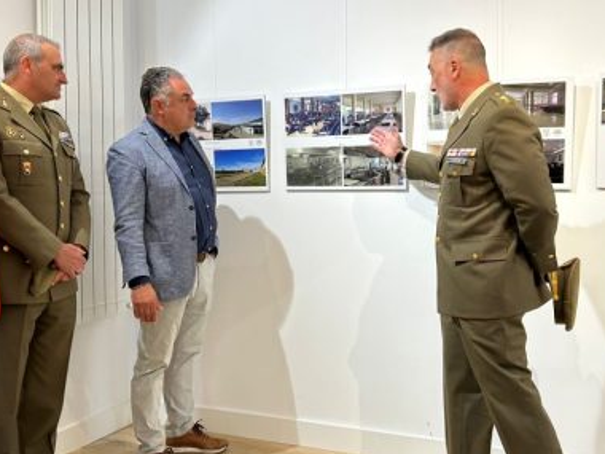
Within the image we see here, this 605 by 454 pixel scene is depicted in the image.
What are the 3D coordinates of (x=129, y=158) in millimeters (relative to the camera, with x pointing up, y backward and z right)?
(288, -2734, -724)

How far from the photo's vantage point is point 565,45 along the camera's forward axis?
263 cm

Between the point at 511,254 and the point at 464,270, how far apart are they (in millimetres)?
168

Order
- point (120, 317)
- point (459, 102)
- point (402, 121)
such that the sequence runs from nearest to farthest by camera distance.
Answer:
point (459, 102) → point (402, 121) → point (120, 317)

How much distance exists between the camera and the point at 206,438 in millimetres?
3197

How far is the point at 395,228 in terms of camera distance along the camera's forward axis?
2.97 meters

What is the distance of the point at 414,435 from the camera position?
298 cm

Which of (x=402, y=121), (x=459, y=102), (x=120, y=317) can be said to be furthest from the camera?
(x=120, y=317)

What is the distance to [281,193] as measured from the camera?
10.6 ft

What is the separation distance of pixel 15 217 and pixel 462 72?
168 centimetres

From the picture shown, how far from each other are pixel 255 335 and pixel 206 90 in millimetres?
1290

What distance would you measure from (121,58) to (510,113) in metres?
2.05

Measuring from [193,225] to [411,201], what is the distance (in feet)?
3.23

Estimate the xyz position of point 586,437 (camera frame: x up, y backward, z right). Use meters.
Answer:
(-0.87, -2.67, 1.17)

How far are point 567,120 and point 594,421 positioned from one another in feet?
4.07

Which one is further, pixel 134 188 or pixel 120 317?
pixel 120 317

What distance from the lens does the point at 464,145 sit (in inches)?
88.2

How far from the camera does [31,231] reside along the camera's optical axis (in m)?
2.31

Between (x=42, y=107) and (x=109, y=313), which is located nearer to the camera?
(x=42, y=107)

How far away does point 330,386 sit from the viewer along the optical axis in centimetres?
317

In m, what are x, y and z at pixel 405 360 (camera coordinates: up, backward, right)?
(-0.62, -2.99, 0.47)

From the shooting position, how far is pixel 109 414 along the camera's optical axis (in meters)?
3.40

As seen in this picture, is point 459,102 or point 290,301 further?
point 290,301
